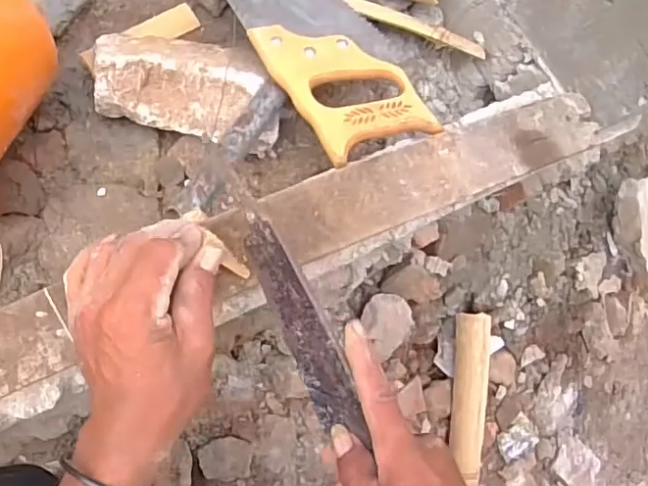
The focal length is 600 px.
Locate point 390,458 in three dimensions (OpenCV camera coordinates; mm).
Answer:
(42, 117, 325)

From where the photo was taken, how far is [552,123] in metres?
0.55

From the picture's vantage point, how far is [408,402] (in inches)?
31.91

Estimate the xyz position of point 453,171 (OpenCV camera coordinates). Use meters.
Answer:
(0.109, -0.061, 0.492)

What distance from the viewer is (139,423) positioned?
307 mm

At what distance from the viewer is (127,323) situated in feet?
0.98

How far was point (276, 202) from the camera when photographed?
429 millimetres

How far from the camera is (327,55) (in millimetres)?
539

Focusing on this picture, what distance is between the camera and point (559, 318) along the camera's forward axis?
37.66 inches

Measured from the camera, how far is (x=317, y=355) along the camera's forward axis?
37.2cm

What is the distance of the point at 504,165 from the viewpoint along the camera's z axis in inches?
20.18

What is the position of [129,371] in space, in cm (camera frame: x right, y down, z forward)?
(-10.3, 6.9, 30.4)

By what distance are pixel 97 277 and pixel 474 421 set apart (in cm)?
64.1
